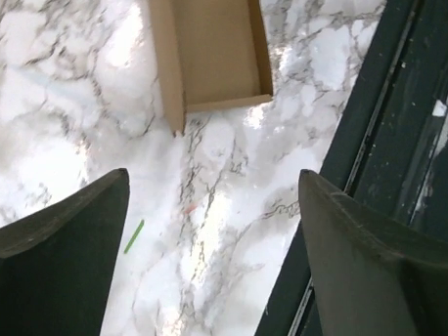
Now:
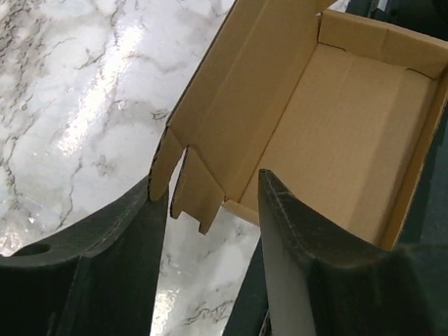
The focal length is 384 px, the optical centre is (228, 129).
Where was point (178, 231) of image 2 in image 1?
[254, 136]
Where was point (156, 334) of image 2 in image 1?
[239, 225]
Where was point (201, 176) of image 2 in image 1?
moved
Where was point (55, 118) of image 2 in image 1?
[130, 29]
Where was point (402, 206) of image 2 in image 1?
moved
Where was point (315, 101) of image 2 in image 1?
moved
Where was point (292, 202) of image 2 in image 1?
on the gripper
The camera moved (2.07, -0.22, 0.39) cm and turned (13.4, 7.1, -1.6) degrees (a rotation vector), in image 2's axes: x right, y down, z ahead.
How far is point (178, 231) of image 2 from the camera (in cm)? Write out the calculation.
Match in image 1: (254, 136)
Lens distortion: small
Without the rotation = (254, 136) rotated by (-13.4, -7.1, 1.6) degrees = (205, 228)
Shift in x = 205 - 178 = 27 px
Pixels from centre = 205 - 228 = -23 px
Depth = (focal length · move right - pixels from centre · move ahead) / shift = (384 · 2.07 - (-23) · 0.39) / 27 = (794.88 - (-8.97)) / 27 = 803.85 / 27 = 29.8 cm
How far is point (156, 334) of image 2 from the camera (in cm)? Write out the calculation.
Match in image 1: (239, 225)
Lens distortion: small
Without the rotation = (239, 225) rotated by (-13.4, -7.1, 1.6) degrees = (186, 329)
Shift in x = 186 - 156 = 30 px
Pixels from centre = 186 - 228 = -42 px
Depth = (focal length · move right - pixels from centre · move ahead) / shift = (384 · 2.07 - (-42) · 0.39) / 30 = (794.88 - (-16.38)) / 30 = 811.26 / 30 = 27.0 cm
